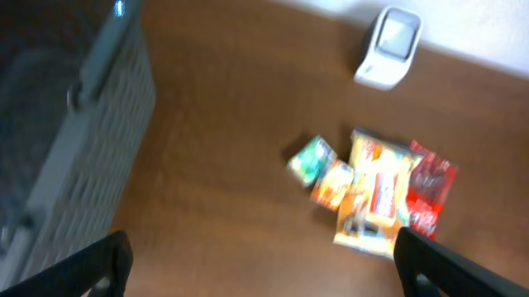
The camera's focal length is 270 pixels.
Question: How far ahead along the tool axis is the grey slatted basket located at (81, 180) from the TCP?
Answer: Around 13.7 centimetres.

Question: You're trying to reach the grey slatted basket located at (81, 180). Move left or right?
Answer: Left.

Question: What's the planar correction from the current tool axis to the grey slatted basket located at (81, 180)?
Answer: Left by 17.0 centimetres; down by 6.2 centimetres.

